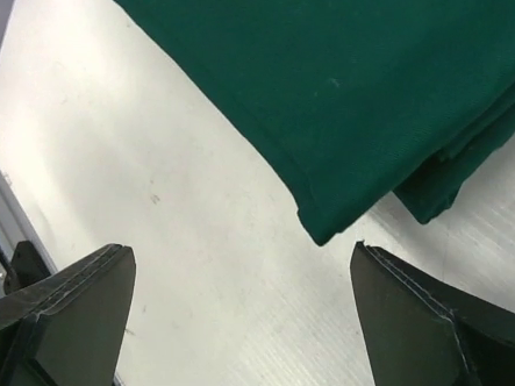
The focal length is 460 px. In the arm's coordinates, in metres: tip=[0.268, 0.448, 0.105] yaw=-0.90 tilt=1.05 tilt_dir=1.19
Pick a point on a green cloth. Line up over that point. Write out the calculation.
Green cloth: at (378, 48)
Spot straight below the gripper: (362, 228)
Gap right in the picture ~ 0.023 m
Gap up in the picture ~ 0.075 m
Picture right, in the arm's axes = (cos(yaw), sin(yaw)) = (cos(-0.90), sin(-0.90)) = (0.622, -0.783)
Picture up, in the arm's axes = (-sin(yaw), cos(yaw)) = (0.783, 0.622)
Move = gap right * picture right + gap up * picture up = 0.023 * (0.622, -0.783) + 0.075 * (0.783, 0.622) = (0.073, 0.029) m
Target = tip + move = (0.268, 0.448) + (0.073, 0.029) = (0.341, 0.477) m
Distance to move = sqrt(0.073**2 + 0.029**2) = 0.079 m
Lined up before moving (within 0.02 m)? 0.079 >= 0.02, so no
